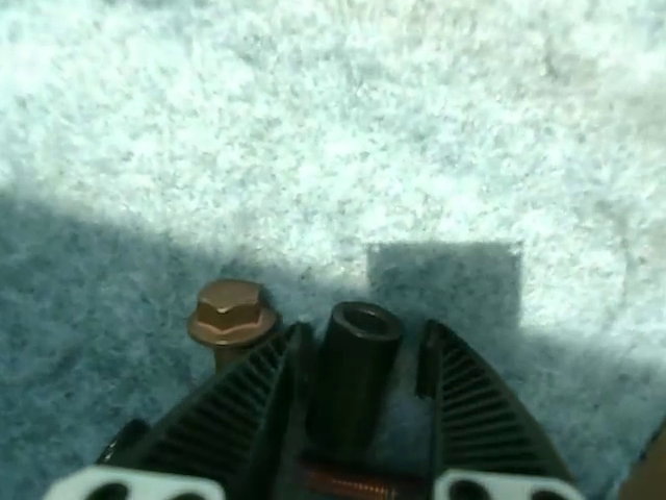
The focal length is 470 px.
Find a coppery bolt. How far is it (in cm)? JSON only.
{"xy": [232, 318], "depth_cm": 10.8}
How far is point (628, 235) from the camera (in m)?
0.112
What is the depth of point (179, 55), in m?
0.104
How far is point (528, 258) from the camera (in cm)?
11.4
